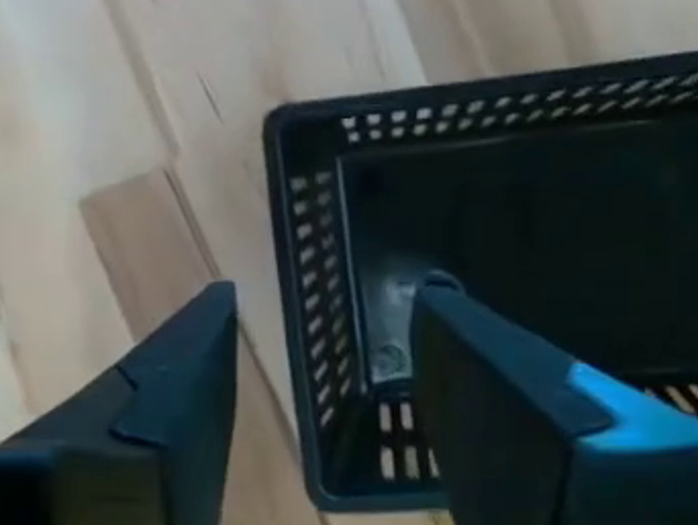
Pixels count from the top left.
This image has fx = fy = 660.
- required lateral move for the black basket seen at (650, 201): Right
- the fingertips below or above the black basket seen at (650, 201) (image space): Below
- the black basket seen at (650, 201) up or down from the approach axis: Down
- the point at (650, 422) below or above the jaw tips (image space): Below
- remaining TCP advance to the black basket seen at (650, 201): 10.2 cm
